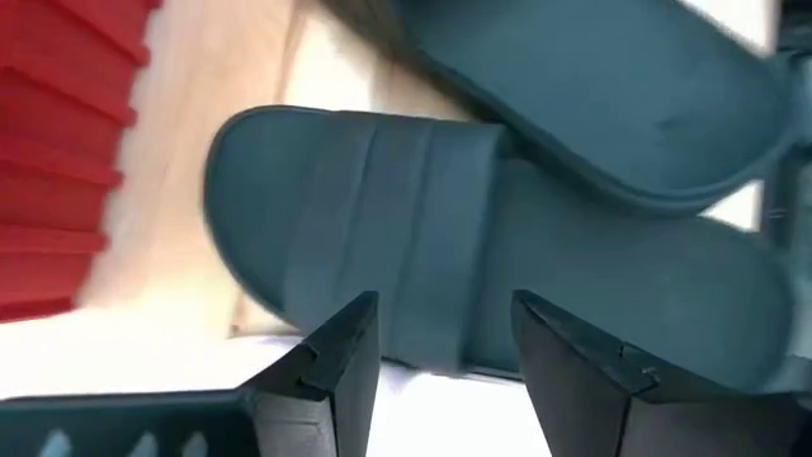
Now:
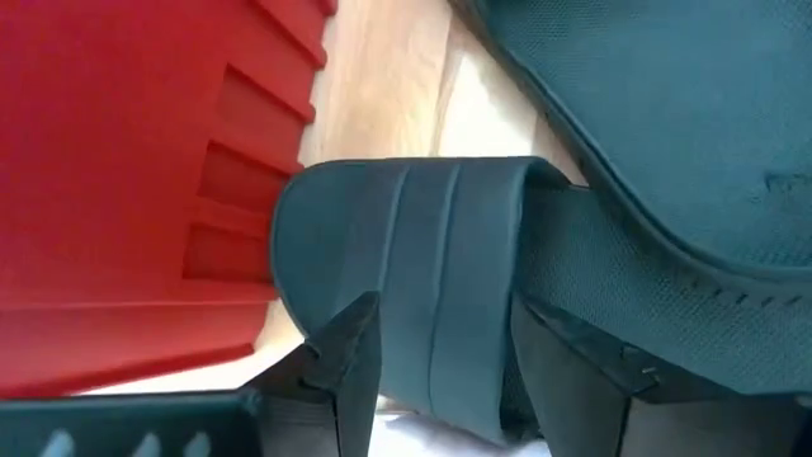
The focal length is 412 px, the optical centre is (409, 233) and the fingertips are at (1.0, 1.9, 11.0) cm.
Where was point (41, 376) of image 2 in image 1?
out of view
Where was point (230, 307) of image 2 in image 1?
[37, 257]
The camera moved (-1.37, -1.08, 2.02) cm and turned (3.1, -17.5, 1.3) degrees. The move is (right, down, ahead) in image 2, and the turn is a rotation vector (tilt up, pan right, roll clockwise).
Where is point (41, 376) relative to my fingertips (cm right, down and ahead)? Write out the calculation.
Match in image 1: out of view, so can't triangulate
Depth ≈ 12.4 cm
Right of the camera ≈ -11.2 cm
Down from the camera ≈ 4.4 cm
Offset = (right, down, depth) - fingertips = (-11.2, 4.4, 12.4) - (1.0, 1.9, 11.0) = (-12.2, 2.5, 1.4) cm
Between the fingers? no
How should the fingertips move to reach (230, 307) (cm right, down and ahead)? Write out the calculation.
Match in image 1: (37, 257)
Lens distortion: small
With the camera's turn undone = (37, 257) rotated by (-3.1, 17.5, -1.3) degrees = (220, 279)
Disparity in y = 279 - 307 = -28 px
Pixels from centre = 279 - 233 = 46 px
Depth = (focal length × move down - pixels from centre × move ahead) / disparity = (412 × (-1.08) - 46 × 2.02) / (-28) = (-444.96 - 92.92) / (-28) = -537.88 / (-28) = 19.2 cm
Right of the camera = (x - centre x) × depth / focal length = (230 - 409) × 19.2 / 412 = -8.3 cm
Down from the camera = (y - centre y) × depth / focal length = (307 - 233) × 19.2 / 412 = 3.4 cm
Offset = (right, down, depth) - fingertips = (-8.3, 3.4, 19.2) - (1.0, 1.9, 11.0) = (-9.3, 1.5, 8.2) cm
Between the fingers? no
